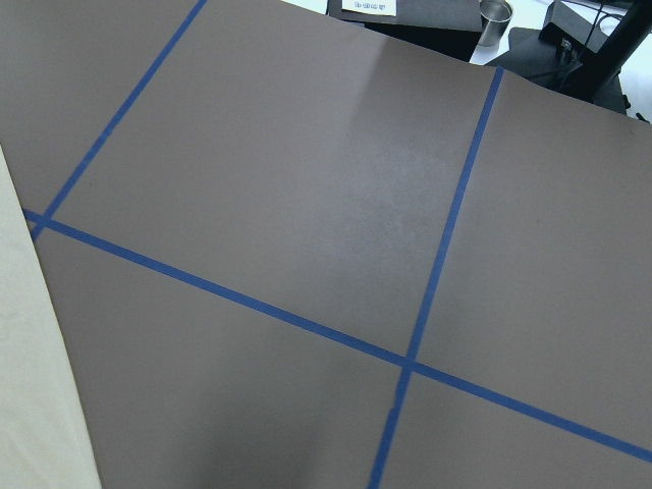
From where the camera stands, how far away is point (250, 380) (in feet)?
1.44

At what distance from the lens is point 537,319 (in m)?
0.48

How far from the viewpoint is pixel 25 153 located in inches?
20.43

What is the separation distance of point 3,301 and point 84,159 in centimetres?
16.9

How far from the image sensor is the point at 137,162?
523 mm

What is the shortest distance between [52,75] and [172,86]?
143 mm

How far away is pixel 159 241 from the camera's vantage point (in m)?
0.49

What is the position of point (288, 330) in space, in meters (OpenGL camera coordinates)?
(-0.038, -0.086, -0.460)

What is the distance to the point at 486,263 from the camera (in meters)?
0.50

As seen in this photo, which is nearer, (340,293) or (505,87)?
(340,293)

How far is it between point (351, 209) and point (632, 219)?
0.32 meters

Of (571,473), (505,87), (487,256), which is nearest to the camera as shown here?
(571,473)

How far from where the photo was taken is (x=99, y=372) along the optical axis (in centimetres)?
43.5

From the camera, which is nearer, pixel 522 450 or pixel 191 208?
pixel 522 450

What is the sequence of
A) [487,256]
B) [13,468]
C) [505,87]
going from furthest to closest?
[505,87] → [487,256] → [13,468]

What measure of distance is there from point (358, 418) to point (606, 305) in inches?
11.23

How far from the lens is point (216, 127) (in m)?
0.55

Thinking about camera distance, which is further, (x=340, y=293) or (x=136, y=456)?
(x=340, y=293)

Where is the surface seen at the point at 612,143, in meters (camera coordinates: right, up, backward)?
(0.347, 0.122, -0.572)

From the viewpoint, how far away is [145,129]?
54.0 cm

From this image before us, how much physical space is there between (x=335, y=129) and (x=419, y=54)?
16.5cm

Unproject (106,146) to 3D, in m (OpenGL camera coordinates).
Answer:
(-0.248, 0.109, -0.529)

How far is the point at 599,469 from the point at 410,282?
0.24 m
